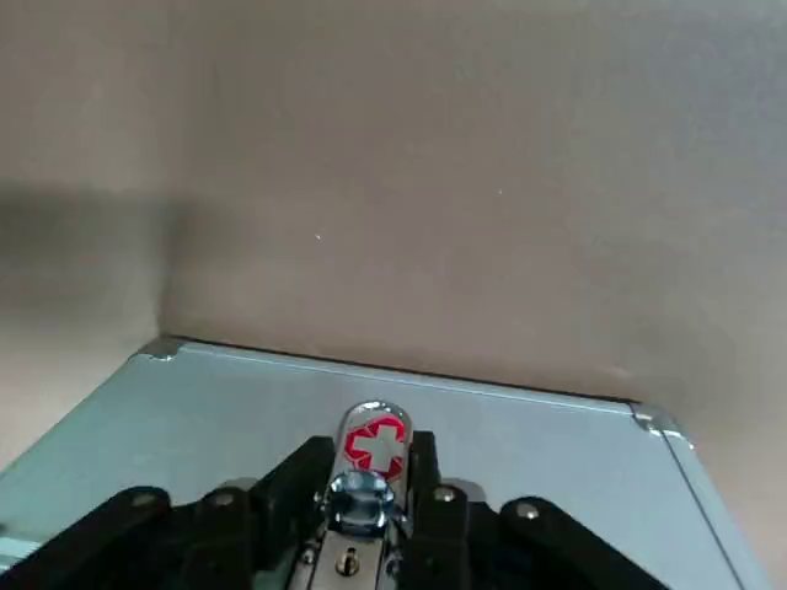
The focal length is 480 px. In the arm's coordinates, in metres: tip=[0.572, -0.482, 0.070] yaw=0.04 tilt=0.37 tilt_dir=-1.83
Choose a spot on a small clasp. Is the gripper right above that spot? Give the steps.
Small clasp: pixel (373, 449)
Spot straight below the gripper: (372, 449)
Error right in the image ≈ -0.001 m
Error up in the image ≈ -0.005 m
Image right, in the arm's axes = (cos(yaw), sin(yaw)) = (cos(0.04), sin(0.04)) = (0.999, 0.040)
Image up, in the arm's axes = (-sin(yaw), cos(yaw)) = (-0.040, 0.999)
Move = error right * image right + error up * image up = -0.001 * (0.999, 0.040) + (-0.005) * (-0.040, 0.999) = (-0.001, -0.005) m
New position = tip + move = (0.572, -0.482) + (-0.001, -0.005) = (0.571, -0.487) m
Distance to move = sqrt((-0.001)^2 + (-0.005)^2) = 0.005 m
Lined up (within 0.02 m)? 0.005 < 0.02, so yes
